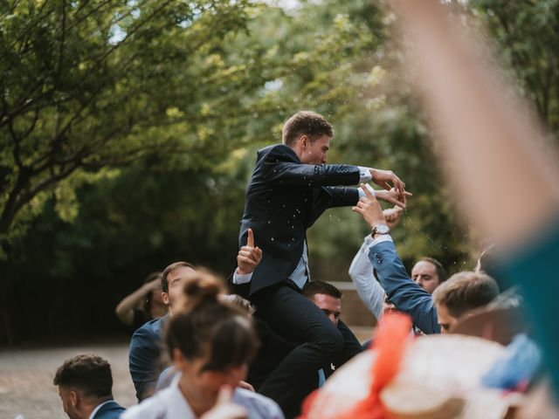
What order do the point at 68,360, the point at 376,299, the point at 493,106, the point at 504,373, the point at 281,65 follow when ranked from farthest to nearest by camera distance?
the point at 281,65 > the point at 376,299 > the point at 68,360 > the point at 504,373 > the point at 493,106

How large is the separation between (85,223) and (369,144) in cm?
783

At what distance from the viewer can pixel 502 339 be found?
8.78 ft

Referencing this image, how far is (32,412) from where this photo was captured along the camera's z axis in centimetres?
984

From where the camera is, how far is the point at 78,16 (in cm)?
711

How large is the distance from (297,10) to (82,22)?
11.7m

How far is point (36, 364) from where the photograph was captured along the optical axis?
52.8 ft

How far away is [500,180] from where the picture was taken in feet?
3.40

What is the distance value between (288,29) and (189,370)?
56.5ft

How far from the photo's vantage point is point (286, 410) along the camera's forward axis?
15.3 ft

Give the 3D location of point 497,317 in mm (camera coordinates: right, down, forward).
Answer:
(753, 373, 2641)

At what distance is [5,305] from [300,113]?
1845cm

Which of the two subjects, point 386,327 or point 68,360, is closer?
point 386,327

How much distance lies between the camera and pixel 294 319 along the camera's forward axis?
4.52m

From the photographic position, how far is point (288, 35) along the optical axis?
18.8 meters

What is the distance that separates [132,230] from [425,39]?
22071 millimetres

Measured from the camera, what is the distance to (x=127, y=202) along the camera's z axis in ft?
72.8

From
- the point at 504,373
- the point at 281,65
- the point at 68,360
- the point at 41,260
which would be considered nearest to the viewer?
the point at 504,373

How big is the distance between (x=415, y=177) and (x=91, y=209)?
8.95 metres

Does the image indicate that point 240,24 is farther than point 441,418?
Yes

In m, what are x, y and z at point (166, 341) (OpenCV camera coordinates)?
(-0.41, 0.48, 2.76)

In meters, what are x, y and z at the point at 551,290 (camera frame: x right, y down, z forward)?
(0.37, 0.11, 1.05)

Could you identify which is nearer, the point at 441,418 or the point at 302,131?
the point at 441,418
